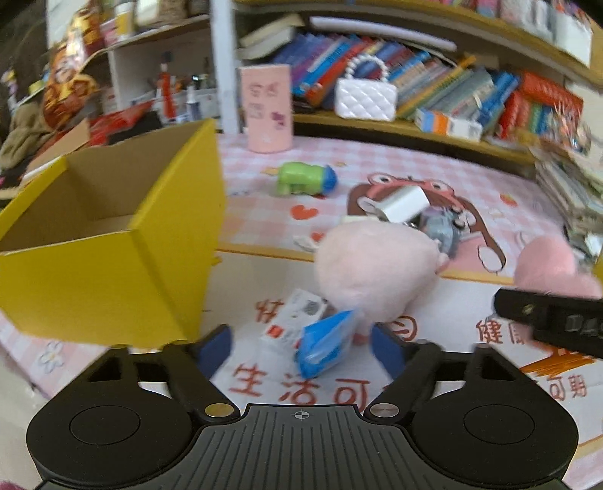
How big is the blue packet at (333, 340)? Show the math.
True size ~ 4.3 cm
Endpoints: (295, 359), (355, 330)
Size in the image = sqrt((355 - 295)**2 + (359 - 330)**2) = 67 px
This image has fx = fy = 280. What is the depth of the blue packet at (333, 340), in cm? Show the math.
Depth = focal length * true size / size in the image = 280 * 4.3 / 67 = 18.0 cm
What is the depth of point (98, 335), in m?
0.19
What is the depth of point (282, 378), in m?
0.19
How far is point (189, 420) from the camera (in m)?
0.05
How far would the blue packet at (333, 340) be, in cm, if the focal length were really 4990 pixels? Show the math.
Depth = focal length * true size / size in the image = 4990 * 4.3 / 67 = 320.3 cm
